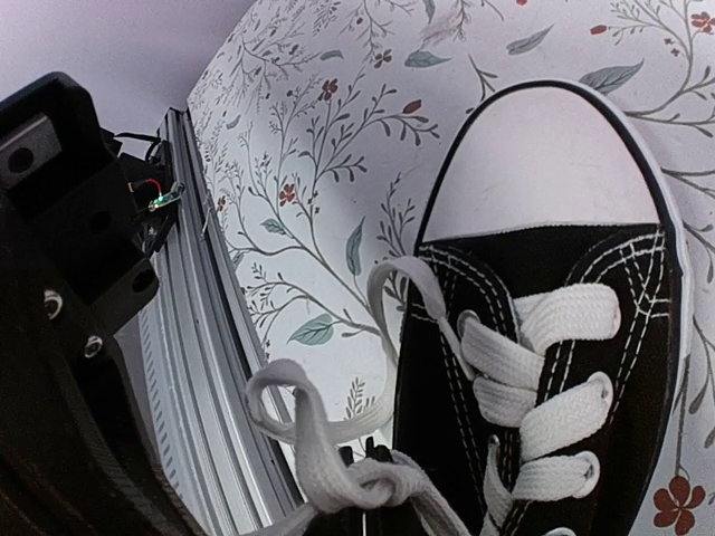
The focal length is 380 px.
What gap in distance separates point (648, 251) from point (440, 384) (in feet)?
0.216

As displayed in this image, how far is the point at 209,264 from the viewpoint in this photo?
286 millimetres

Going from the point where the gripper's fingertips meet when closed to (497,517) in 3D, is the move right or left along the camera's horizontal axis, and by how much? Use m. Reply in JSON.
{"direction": "right", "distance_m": 0.028}

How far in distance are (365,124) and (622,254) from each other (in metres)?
0.162

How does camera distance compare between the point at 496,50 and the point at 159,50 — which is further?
the point at 159,50

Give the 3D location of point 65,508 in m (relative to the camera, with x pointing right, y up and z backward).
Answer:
(-0.039, -0.032, -0.032)

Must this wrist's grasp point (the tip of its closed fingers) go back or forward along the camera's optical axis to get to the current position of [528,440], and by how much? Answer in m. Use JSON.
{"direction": "back", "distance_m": 0.028}

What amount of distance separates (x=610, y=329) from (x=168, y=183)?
453mm

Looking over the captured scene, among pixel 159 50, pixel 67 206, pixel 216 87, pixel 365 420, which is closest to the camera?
pixel 67 206

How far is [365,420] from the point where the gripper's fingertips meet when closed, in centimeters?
5.8

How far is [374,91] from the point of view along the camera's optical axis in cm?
20.5

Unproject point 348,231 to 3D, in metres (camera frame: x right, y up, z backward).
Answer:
(-0.005, 0.017, -0.189)

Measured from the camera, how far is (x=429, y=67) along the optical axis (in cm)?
18.1

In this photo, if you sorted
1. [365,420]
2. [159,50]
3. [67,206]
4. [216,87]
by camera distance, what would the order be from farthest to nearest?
[159,50] → [216,87] → [365,420] → [67,206]

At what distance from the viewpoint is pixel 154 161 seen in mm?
469

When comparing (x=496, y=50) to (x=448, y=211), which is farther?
(x=496, y=50)

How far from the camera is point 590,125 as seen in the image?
81mm

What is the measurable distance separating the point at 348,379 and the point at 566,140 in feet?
0.424

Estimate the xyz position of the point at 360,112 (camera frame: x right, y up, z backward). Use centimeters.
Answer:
(0.1, 8.9, -20.9)

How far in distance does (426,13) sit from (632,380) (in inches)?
8.67

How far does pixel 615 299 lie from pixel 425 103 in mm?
143

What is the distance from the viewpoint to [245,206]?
0.874ft

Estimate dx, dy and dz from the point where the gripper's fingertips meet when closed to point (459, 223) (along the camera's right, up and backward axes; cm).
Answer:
(2.6, 6.4, -0.9)

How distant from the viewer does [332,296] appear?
185 millimetres

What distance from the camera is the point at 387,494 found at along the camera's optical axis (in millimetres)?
68

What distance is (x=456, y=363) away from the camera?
0.100m

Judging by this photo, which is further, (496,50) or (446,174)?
(496,50)
